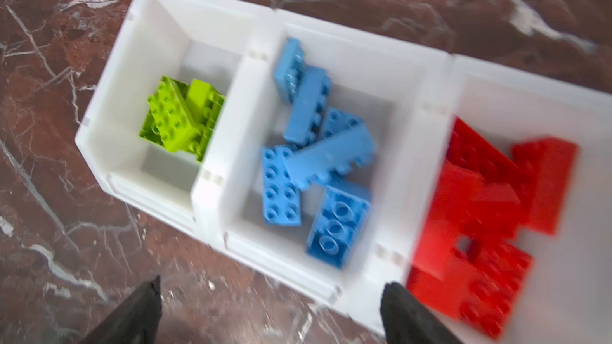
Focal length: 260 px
[request] Would you agree or disagree with calling it a mistake to say the lime green lego at (180,128) is left of the gripper from the camera's view?
(A) agree
(B) disagree
[reply] B
[request] To get the lime green lego at (180,128) closer to the gripper, should someone slide it left or right in the camera image?
(A) left
(B) right
[reply] B
